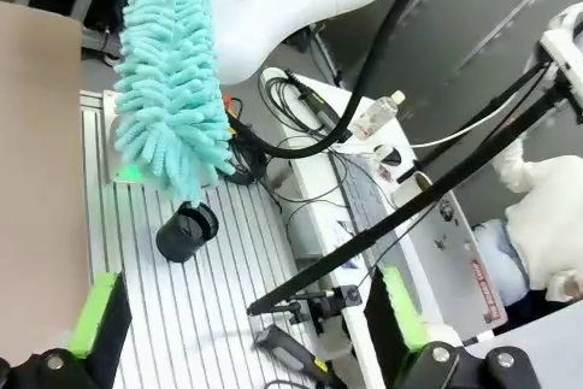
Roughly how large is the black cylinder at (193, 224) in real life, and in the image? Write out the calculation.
Actual span ≈ 10.4 cm
Endpoints: (161, 252), (211, 209)
Span in pixels = √((211 - 161)² + (252 - 209)²) = 66 px
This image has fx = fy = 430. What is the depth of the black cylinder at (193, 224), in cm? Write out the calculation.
Depth = focal length × actual span / span in pixels = 430 × 10.4 / 66 = 67.8 cm
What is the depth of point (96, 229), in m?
0.656
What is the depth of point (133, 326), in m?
0.591
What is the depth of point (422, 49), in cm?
266.6
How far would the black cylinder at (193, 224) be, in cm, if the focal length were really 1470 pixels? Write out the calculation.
Depth = focal length × actual span / span in pixels = 1470 × 10.4 / 66 = 231.6 cm
